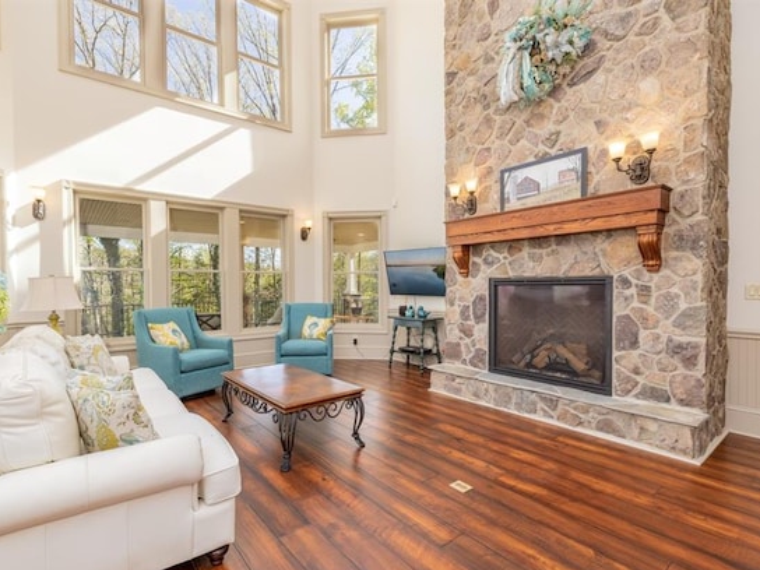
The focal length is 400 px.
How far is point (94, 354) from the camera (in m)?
2.676
